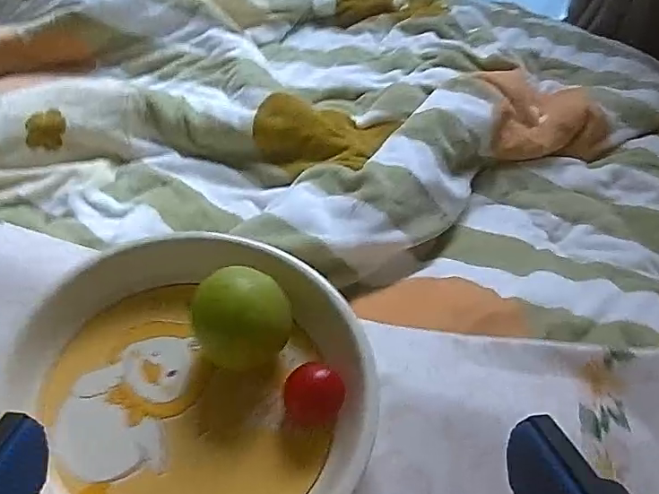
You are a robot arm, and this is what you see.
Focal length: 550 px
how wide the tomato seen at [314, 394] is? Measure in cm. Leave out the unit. 3.0
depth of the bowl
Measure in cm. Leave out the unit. 32.7
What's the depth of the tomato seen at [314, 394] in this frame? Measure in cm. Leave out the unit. 26.2
